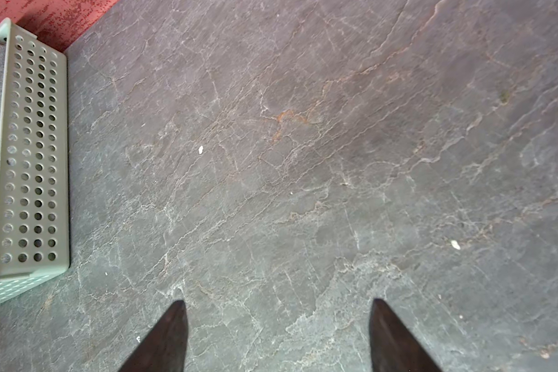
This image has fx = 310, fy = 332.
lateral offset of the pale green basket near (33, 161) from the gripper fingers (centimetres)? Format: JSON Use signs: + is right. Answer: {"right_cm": -29.6}
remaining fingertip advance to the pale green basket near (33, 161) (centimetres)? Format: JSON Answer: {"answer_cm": 26.6}
